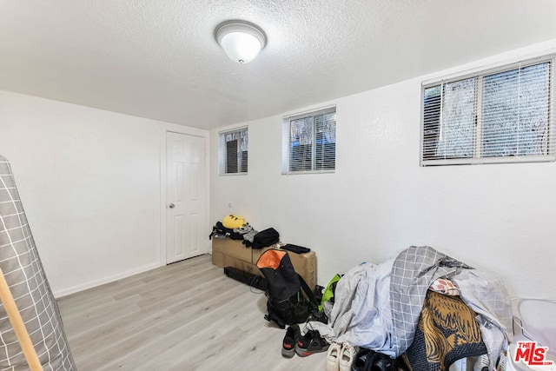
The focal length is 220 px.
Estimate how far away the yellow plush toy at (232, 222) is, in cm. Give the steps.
Edges: (221, 222), (247, 222)
Real size across the line of sight ≈ 38.4 cm
Apparent size = 247 − 221 = 26 px
Distance = focal length × real size / apparent size = 220 × 38.4 / 26 = 324.9 cm
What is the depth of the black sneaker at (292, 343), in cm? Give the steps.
Edges: (295, 324), (286, 357)
Real size across the line of sight ≈ 27.6 cm
Apparent size = √((295 − 286)² + (357 − 324)²) = 34 px
Distance = focal length × real size / apparent size = 220 × 27.6 / 34 = 178.6 cm
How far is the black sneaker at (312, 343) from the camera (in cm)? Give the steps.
Edges: (295, 345), (329, 344)
Real size across the line of sight ≈ 26.9 cm
Apparent size = √((329 − 295)² + (345 − 344)²) = 34 px
Distance = focal length × real size / apparent size = 220 × 26.9 / 34 = 174.1 cm
